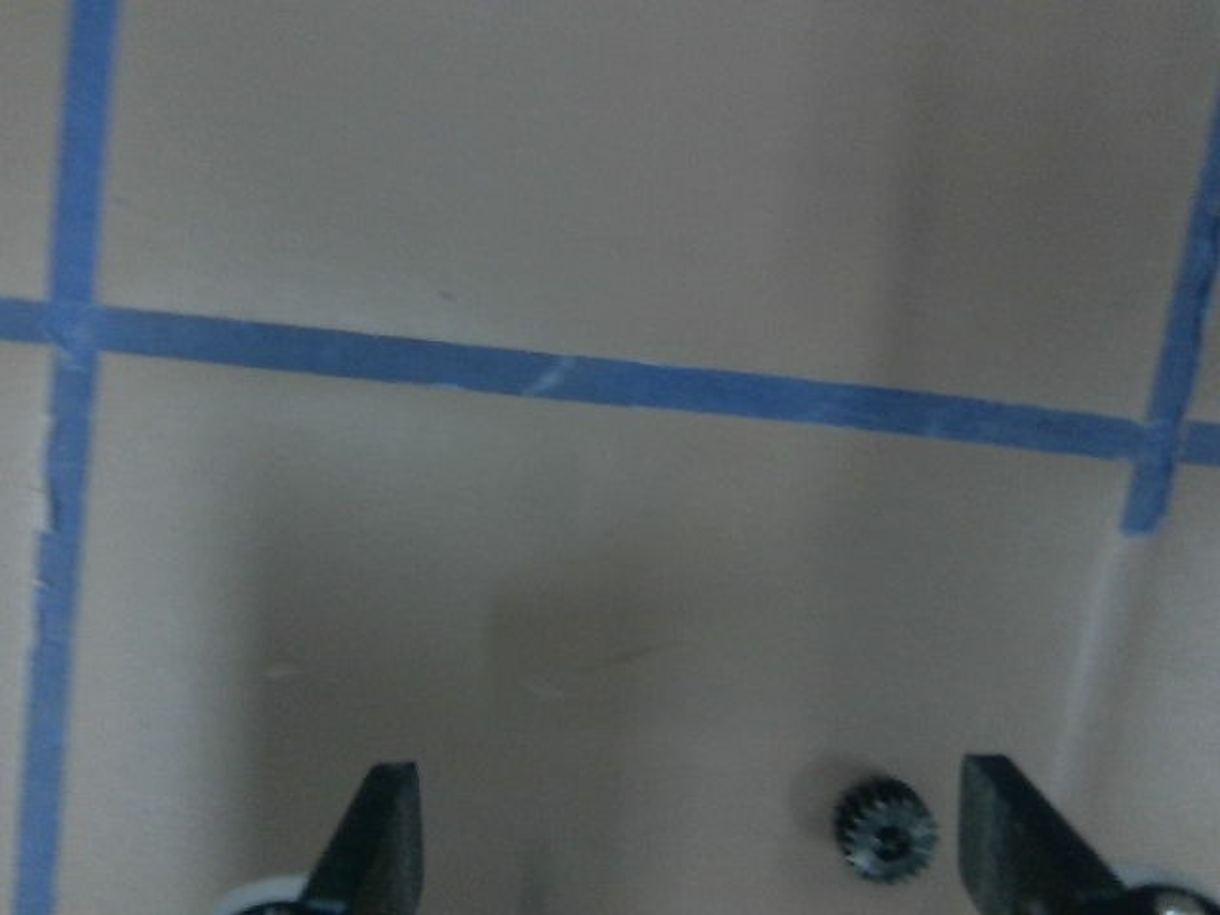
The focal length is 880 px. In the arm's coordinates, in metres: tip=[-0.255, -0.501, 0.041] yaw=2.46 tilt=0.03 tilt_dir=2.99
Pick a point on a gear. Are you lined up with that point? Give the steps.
Gear: pixel (883, 820)
Spot straight below the gripper: (665, 691)
Gap right in the picture ≈ 0.048 m
Gap up in the picture ≈ -0.029 m
Picture right, in the arm's axes = (cos(yaw), sin(yaw)) = (cos(2.46), sin(2.46)) = (-0.777, 0.630)
Picture up, in the arm's axes = (-sin(yaw), cos(yaw)) = (-0.630, -0.777)
Move = gap right × picture right + gap up × picture up = 0.048 × (-0.777, 0.630) + (-0.029) × (-0.630, -0.777) = (-0.019, 0.053) m
Goal = tip + move = (-0.255, -0.501) + (-0.019, 0.053) = (-0.274, -0.448) m
Length of the move = √((-0.019)² + 0.053²) = 0.056 m
Lined up (within 0.02 m)? 0.056 ≥ 0.02, so no
